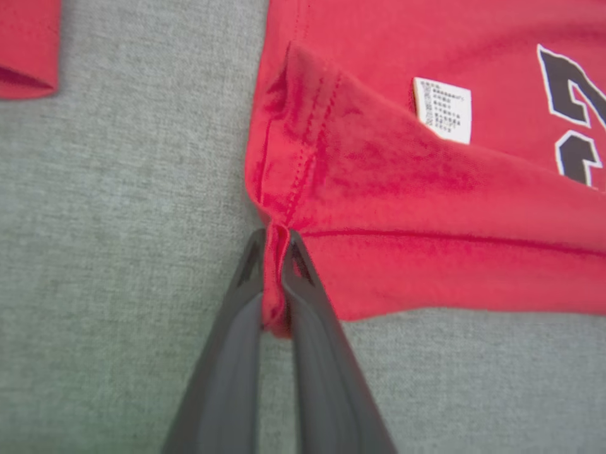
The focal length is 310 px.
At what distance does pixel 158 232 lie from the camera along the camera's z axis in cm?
9.5

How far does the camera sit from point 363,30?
127 mm

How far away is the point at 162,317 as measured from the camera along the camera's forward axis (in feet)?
0.30

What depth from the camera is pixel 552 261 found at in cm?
13.3

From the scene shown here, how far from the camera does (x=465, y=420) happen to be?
0.373ft

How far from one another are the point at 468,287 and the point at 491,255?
0.057 ft

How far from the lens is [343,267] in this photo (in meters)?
0.10

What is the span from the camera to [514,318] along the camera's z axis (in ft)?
0.41

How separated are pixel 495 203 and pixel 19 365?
167 mm

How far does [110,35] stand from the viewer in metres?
0.10

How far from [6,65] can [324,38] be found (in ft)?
0.35

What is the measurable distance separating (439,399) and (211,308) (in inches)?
3.37

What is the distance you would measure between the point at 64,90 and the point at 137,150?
0.101 ft

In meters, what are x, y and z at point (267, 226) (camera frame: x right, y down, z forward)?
(-0.011, 0.000, 0.096)

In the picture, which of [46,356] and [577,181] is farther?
[577,181]

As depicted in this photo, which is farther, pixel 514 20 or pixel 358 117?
pixel 514 20

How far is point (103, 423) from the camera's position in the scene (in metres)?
0.09

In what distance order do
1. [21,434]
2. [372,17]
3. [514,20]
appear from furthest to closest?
1. [514,20]
2. [372,17]
3. [21,434]

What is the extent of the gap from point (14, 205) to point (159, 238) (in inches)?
1.71

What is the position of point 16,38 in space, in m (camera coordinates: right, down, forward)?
(-0.084, -0.055, 0.080)

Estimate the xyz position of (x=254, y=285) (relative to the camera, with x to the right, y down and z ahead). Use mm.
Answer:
(-12, 15, 77)

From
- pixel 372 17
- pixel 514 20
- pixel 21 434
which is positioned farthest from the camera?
pixel 514 20

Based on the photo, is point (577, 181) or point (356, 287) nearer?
point (356, 287)
